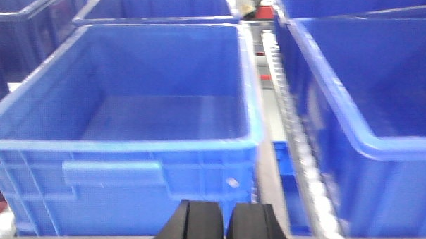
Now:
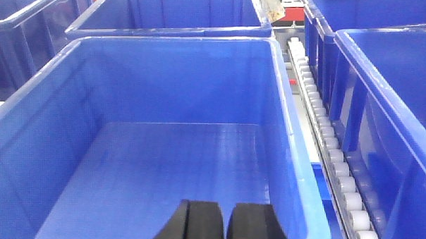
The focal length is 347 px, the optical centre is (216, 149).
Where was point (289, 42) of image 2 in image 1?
[261, 33]
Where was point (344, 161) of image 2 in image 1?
[300, 122]
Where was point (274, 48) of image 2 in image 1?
[240, 31]
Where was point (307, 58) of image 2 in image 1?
[277, 47]
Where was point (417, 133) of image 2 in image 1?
[333, 83]
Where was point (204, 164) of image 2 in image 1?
[188, 125]
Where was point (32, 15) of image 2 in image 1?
[41, 9]
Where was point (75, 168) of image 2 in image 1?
[85, 128]
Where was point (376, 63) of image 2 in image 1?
[326, 45]
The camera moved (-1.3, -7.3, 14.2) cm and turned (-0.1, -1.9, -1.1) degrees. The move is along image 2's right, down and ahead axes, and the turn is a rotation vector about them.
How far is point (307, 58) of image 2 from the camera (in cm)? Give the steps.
Same point in image 1: (277, 47)
Lens distortion: small
Without the rotation = (277, 47) rotated by (0.1, 1.9, 1.1) degrees = (291, 47)
Parallax in x = 291 - 307 = -16 px
Pixels from centre = 291 - 216 = 75 px
Depth = (focal length * move right - pixels from centre * move ahead) / parallax = (347 * (-1.3) - 75 * 14.2) / (-16) = (-451.1 - 1065) / (-16) = -1516.1 / (-16) = 94.8 cm
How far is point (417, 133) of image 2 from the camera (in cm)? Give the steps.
Same point in image 1: (333, 83)
Lens distortion: small
Without the rotation = (333, 83) rotated by (0.1, 1.9, 1.1) degrees = (347, 84)
Parallax in x = 347 - 417 = -70 px
Pixels from centre = 347 - 216 = 131 px
Depth = (focal length * move right - pixels from centre * move ahead) / parallax = (347 * (-1.3) - 131 * 14.2) / (-70) = (-451.1 - 1860.2) / (-70) = -2311.3 / (-70) = 33.0 cm
